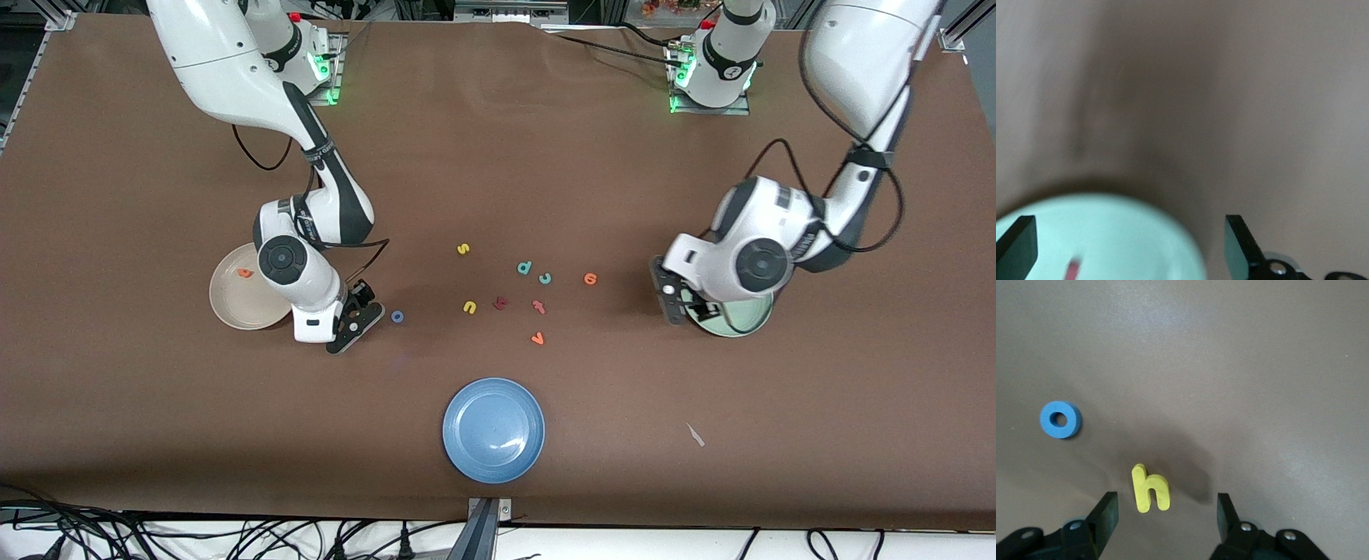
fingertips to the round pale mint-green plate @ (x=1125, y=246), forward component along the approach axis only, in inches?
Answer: About 3.1in
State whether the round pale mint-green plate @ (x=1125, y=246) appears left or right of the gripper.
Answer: Left
